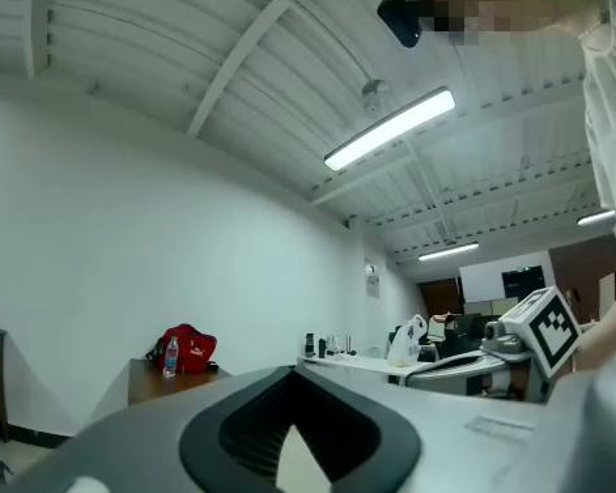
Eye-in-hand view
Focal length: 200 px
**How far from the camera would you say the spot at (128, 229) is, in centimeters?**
104.5 centimeters

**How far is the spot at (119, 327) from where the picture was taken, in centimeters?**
84.1 centimeters

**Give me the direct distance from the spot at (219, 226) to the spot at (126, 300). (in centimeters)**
91.8 centimeters

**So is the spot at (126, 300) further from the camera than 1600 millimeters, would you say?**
no

